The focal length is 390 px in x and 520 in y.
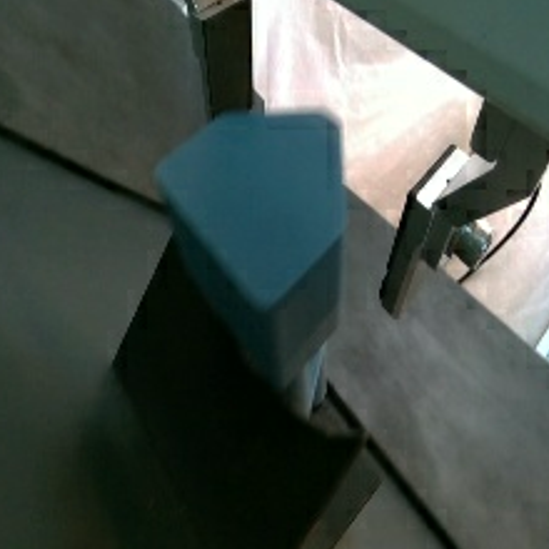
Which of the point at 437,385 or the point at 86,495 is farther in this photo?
the point at 437,385

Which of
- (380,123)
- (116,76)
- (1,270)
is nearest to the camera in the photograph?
(1,270)

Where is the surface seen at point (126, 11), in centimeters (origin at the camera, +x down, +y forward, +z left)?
(-21.5, 42.2, 16.1)

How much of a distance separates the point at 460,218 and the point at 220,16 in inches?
3.64

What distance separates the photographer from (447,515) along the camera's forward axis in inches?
12.71

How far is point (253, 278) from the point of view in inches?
4.38

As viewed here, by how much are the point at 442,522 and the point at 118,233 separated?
32.9 cm

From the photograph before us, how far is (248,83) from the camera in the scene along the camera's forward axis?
15.0cm

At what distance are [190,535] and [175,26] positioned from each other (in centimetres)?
45.8

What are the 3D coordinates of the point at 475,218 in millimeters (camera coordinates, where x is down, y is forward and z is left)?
(-11, 97, -50)

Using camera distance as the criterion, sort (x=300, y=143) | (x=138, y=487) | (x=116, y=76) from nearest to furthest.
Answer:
(x=300, y=143), (x=138, y=487), (x=116, y=76)

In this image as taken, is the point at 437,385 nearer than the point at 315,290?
No

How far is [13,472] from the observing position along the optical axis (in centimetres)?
13.4

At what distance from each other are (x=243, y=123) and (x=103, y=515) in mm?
120

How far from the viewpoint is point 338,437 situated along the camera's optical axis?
0.462ft

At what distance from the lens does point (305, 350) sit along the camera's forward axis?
136 mm

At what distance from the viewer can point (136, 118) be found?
424 mm

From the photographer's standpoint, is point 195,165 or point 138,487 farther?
point 138,487

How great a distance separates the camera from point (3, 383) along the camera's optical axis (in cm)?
15.7

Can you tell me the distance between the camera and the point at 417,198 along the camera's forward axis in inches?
4.19

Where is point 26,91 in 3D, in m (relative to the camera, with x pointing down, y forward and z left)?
(-0.117, 0.330, 0.210)

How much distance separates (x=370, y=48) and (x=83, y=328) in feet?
2.149

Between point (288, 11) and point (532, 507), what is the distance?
74.9 cm
